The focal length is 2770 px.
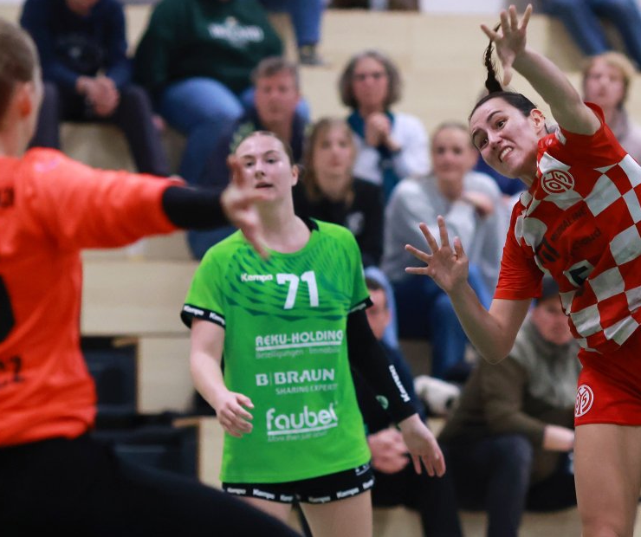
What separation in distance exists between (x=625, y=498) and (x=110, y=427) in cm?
565

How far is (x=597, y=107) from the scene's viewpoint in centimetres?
679

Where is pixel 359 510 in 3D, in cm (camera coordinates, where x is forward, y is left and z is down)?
(790, -11, 69)

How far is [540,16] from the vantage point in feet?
58.3

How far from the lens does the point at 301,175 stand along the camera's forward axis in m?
11.6

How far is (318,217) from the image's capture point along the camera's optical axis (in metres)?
11.9

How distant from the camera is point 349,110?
15.4 m

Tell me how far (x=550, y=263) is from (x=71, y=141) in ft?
24.4

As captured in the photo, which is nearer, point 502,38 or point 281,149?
point 502,38

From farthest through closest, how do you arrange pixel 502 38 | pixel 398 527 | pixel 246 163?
1. pixel 398 527
2. pixel 246 163
3. pixel 502 38

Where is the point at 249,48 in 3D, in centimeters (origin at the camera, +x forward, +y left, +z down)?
(1482, 38, -118)

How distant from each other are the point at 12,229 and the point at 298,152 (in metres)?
8.25

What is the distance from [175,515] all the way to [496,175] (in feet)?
32.6

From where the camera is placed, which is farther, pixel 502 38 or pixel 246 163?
pixel 246 163

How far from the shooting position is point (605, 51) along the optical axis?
56.2 feet

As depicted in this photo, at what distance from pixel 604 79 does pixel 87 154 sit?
8.98 feet

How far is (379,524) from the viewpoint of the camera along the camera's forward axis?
11.0m

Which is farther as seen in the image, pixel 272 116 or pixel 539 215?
pixel 272 116

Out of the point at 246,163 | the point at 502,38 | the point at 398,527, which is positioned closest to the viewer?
the point at 502,38

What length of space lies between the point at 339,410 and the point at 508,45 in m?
2.05

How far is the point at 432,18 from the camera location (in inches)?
675

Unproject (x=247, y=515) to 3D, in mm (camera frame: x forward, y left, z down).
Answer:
(5230, 138, 467)

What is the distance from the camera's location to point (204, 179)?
13035 millimetres
